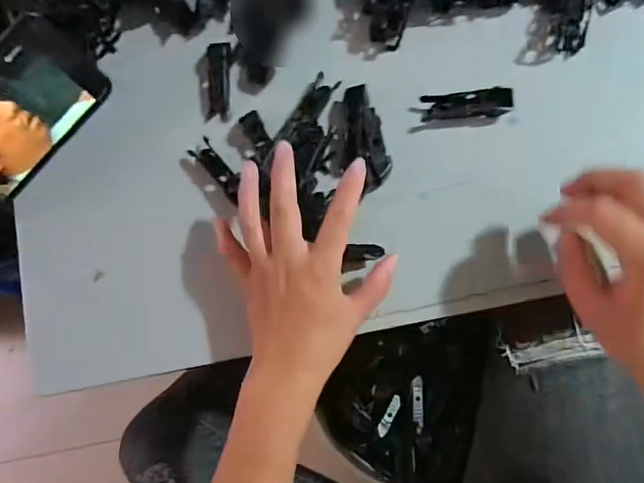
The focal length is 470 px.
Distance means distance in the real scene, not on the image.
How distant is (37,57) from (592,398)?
552 mm

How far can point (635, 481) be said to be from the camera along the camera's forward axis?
39.2 cm

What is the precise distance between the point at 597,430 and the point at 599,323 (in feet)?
0.618

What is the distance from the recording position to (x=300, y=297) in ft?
1.012

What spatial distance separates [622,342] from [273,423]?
220 millimetres

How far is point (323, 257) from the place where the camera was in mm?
312

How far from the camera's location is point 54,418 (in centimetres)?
137.3

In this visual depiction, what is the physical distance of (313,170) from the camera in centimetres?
38.7

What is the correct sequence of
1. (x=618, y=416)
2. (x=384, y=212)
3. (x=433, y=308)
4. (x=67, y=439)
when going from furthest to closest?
(x=67, y=439), (x=384, y=212), (x=618, y=416), (x=433, y=308)

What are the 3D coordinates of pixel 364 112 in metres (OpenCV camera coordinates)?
(0.032, -0.096, 0.374)

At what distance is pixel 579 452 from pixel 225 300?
1.110 ft

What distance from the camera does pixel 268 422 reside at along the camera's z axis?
0.301m

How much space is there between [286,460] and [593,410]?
11.12 inches

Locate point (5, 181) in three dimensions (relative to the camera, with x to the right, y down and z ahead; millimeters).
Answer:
(-274, -50, 417)

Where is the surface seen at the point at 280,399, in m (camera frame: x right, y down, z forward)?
(-0.028, 0.107, 0.305)

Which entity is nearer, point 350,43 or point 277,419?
point 277,419

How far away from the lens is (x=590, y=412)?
404 millimetres

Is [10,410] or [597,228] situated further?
[10,410]

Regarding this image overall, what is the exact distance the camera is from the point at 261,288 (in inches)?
12.52

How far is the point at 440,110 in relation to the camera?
0.381 m

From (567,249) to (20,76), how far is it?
0.427m

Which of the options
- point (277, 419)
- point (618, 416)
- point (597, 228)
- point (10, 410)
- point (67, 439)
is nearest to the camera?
point (597, 228)

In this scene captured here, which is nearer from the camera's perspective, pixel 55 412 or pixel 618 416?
pixel 618 416
